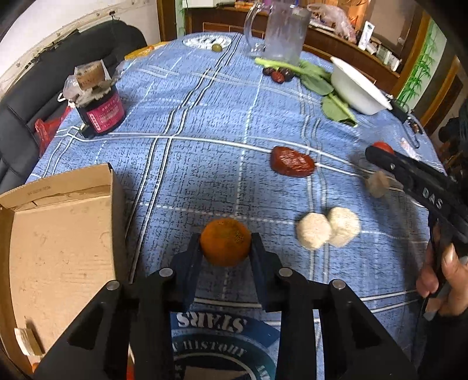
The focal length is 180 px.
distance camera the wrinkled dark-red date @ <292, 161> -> 0.151 metres
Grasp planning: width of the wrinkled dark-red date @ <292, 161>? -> 0.025 metres
